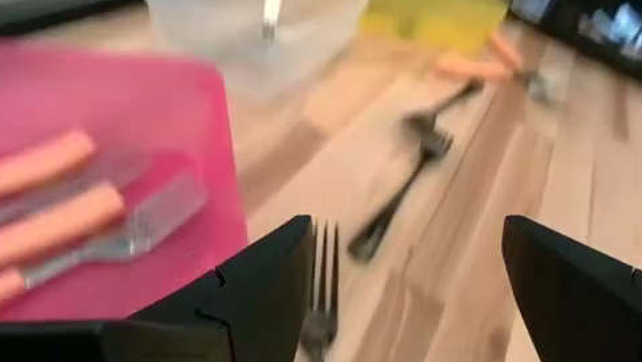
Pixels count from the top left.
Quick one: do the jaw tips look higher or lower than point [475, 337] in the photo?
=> higher
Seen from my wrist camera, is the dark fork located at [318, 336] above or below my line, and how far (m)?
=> 0.110 down
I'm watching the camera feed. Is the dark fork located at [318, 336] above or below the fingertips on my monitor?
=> below
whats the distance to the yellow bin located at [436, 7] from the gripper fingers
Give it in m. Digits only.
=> 0.438
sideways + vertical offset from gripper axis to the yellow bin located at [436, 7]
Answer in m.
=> 0.067 right and 0.051 up
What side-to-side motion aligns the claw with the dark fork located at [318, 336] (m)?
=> 0.037 left
